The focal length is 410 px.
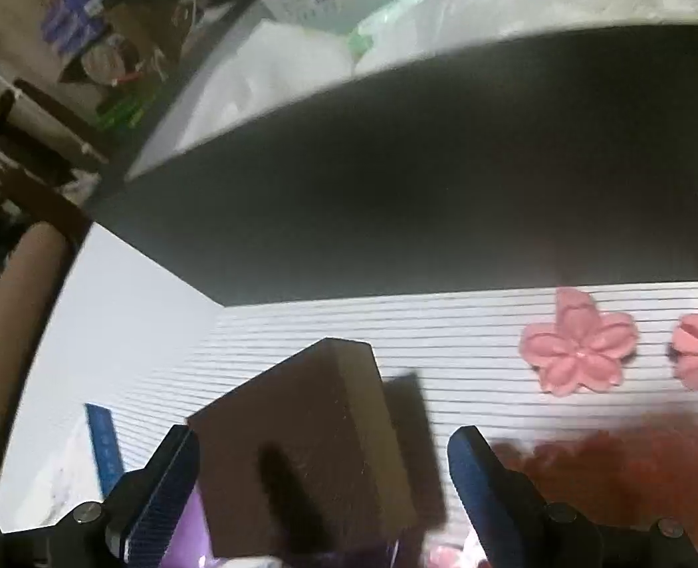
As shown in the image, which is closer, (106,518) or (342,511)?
(106,518)

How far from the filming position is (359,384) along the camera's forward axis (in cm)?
13.0

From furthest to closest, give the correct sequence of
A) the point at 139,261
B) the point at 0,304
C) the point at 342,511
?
the point at 0,304 → the point at 139,261 → the point at 342,511

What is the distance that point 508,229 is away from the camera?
158 millimetres

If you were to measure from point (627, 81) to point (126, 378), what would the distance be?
359 mm

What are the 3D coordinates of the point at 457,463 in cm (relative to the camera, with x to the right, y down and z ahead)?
(3.0, 4.8, 10.1)

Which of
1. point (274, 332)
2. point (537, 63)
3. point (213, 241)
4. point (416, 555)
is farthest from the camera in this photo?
point (274, 332)

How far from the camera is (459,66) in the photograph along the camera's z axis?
0.326 ft

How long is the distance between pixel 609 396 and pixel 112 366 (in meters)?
0.364

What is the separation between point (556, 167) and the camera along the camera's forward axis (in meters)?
0.122

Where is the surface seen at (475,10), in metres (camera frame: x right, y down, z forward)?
(0.061, -0.130, 0.156)

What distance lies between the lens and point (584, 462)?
0.119m

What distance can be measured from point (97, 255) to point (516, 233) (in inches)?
19.73

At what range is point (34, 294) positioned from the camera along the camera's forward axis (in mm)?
772

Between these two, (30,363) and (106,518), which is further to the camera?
(30,363)

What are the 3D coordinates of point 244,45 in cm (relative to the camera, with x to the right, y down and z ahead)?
(-8.4, -20.3, 29.6)

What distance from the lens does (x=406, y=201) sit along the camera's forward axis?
0.513ft

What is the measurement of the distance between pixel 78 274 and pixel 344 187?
19.38 inches

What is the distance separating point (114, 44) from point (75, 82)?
0.341 m

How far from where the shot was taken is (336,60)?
0.228 m

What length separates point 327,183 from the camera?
155mm

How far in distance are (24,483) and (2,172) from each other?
1114 millimetres

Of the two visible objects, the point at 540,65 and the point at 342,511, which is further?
the point at 342,511
